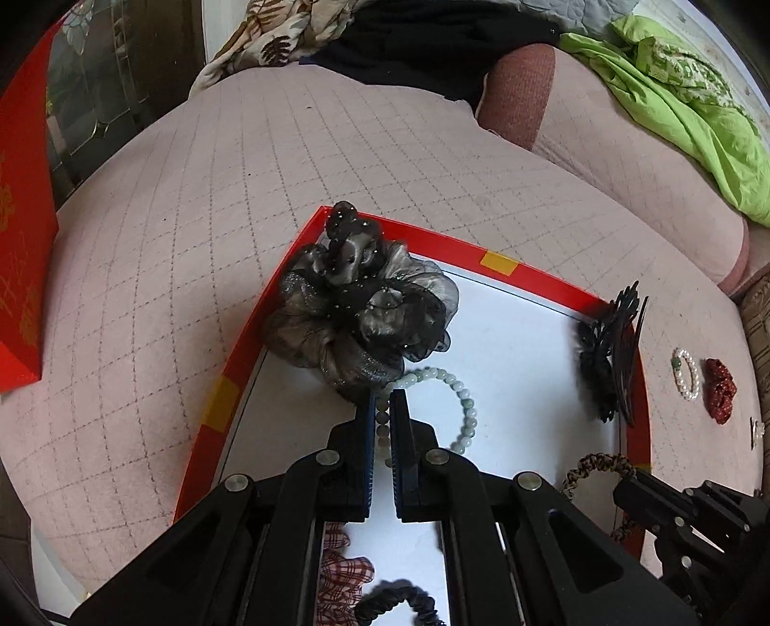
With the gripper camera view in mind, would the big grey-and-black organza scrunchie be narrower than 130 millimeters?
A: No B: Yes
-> B
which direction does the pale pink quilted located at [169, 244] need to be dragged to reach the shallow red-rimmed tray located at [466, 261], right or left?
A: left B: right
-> B
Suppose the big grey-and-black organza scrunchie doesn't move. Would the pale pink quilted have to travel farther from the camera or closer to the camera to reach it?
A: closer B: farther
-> A
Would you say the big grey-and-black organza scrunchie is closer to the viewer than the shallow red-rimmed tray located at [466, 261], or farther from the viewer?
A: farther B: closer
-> B
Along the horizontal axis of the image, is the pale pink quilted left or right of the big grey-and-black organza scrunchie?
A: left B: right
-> A
